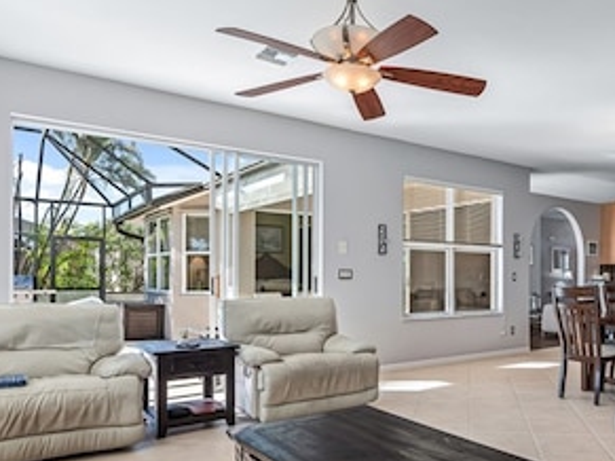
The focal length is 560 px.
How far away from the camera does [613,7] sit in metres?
3.11

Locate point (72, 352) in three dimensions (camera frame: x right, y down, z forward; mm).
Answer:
(-1502, 831, 4060)

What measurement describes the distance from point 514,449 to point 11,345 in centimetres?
329

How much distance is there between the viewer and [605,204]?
958 cm

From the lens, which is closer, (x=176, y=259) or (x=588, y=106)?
(x=588, y=106)

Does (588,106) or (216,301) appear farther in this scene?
(216,301)

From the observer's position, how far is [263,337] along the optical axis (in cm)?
471

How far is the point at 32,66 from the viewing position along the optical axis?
479 cm

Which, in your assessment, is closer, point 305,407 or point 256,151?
point 305,407

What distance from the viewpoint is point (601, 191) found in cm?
913

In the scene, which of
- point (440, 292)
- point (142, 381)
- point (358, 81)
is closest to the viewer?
point (358, 81)

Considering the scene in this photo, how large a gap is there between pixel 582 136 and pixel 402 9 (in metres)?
3.57

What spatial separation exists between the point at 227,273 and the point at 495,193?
12.9 ft

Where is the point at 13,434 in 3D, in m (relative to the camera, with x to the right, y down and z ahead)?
(-1.57, 1.15, 3.40)

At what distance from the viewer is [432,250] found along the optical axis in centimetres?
708

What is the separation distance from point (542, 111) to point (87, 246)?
17.9 feet

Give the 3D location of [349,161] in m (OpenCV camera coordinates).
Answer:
(0.52, -0.73, 6.19)

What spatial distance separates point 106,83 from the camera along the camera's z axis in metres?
5.02

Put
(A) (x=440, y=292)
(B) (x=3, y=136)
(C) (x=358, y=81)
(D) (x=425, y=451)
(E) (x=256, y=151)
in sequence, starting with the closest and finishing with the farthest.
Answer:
(D) (x=425, y=451)
(C) (x=358, y=81)
(B) (x=3, y=136)
(E) (x=256, y=151)
(A) (x=440, y=292)

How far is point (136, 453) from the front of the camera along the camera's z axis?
3681mm

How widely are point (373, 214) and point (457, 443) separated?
4.32 m

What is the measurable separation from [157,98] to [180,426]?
9.03 feet

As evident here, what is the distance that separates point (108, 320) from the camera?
426cm
